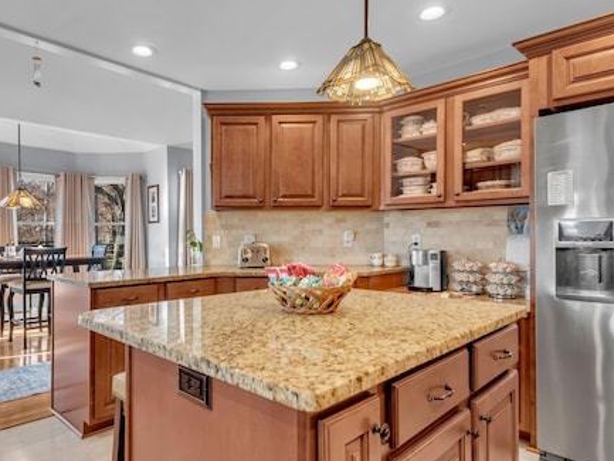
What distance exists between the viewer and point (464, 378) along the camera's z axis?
127cm

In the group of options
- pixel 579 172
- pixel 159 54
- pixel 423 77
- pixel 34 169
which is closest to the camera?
pixel 579 172

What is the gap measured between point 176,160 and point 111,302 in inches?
176

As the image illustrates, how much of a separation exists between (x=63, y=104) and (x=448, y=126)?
3.52 m

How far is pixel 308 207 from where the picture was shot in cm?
350

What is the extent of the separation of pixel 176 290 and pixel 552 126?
7.74 ft

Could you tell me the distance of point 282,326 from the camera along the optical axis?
1244 millimetres

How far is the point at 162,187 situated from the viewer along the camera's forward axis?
649 cm

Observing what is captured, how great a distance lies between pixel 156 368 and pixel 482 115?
2708 millimetres

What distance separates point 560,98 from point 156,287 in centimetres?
252

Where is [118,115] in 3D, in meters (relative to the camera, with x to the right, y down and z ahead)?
(-2.08, -1.26, 4.49)

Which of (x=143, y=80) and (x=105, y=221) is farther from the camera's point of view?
(x=105, y=221)

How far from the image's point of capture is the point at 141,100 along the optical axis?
4.00 meters

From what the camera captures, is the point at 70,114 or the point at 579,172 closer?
the point at 579,172

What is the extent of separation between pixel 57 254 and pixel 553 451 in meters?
4.65

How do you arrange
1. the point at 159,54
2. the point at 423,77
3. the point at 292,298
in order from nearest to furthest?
the point at 292,298, the point at 159,54, the point at 423,77

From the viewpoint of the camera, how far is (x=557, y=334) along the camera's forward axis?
236 cm

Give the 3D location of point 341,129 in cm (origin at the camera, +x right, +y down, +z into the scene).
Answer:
(25, -81, 351)

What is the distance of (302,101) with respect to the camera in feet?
12.4

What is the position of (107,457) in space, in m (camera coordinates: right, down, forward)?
(-1.10, 1.25, 2.21)

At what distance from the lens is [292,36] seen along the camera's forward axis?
2787 millimetres

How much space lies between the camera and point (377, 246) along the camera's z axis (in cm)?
380
